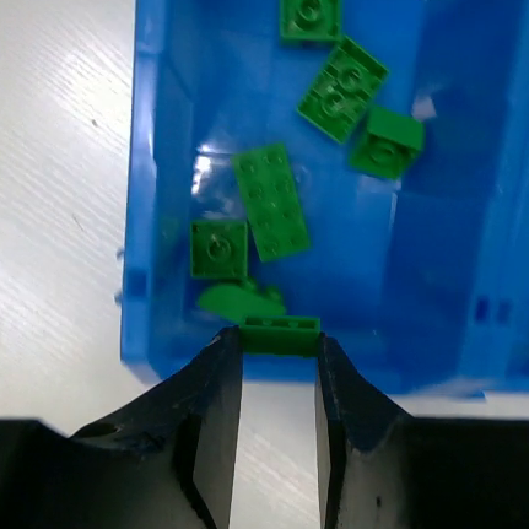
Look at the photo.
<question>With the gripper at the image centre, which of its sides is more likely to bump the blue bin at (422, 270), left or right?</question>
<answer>Right</answer>
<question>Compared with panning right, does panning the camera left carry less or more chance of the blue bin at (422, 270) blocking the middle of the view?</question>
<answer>Less</answer>
